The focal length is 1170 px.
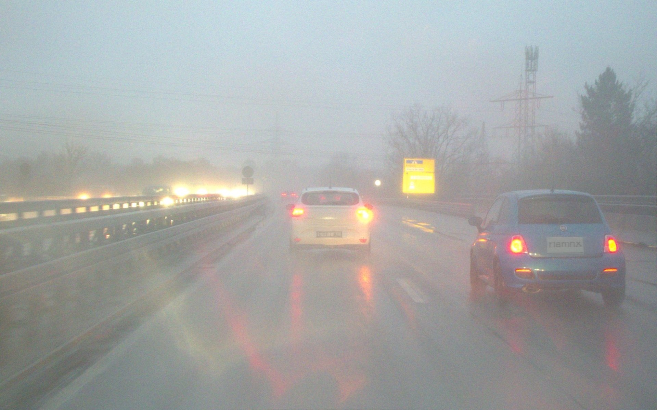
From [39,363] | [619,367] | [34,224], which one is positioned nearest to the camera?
[39,363]

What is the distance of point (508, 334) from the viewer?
1364 cm

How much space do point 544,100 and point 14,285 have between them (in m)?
6.42

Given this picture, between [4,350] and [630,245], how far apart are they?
290 inches

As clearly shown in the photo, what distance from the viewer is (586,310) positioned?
13.6 m

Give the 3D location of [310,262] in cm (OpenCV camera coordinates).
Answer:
(-31, 123, 2344)

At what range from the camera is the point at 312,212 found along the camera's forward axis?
23.5 meters

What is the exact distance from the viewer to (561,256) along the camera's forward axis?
13.7 m

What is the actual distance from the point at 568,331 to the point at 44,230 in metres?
9.02

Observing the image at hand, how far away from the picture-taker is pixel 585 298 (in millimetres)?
13538

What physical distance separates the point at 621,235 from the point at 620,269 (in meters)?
0.39

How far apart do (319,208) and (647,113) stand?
10549 millimetres

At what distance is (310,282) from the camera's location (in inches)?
924

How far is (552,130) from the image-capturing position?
13602 millimetres

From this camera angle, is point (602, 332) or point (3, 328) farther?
point (602, 332)

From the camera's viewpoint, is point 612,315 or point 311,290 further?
point 311,290

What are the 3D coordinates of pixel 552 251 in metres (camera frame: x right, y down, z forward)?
(2.64, 0.59, 13.71)

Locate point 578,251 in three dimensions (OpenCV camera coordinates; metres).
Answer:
(2.93, 0.59, 13.64)

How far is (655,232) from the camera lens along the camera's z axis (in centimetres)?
1369

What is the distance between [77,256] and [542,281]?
217 inches

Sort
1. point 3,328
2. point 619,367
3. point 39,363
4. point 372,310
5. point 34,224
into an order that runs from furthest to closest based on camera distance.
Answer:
point 372,310, point 34,224, point 619,367, point 3,328, point 39,363

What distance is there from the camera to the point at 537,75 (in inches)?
538

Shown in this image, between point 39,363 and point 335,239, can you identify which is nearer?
point 39,363
